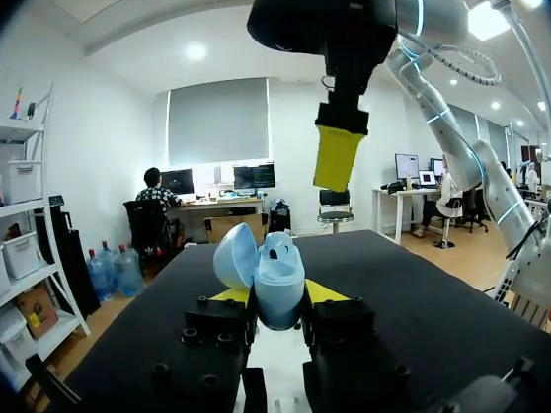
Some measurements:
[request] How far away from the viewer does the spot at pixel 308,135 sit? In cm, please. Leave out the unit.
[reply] 280.3
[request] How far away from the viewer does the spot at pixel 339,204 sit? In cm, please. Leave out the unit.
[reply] 203.8
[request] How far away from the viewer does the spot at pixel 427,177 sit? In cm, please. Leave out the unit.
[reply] 246.5
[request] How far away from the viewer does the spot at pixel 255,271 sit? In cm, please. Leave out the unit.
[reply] 10.3
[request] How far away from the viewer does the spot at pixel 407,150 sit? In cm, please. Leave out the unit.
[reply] 273.7
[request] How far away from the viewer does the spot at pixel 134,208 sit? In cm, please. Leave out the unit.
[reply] 167.6
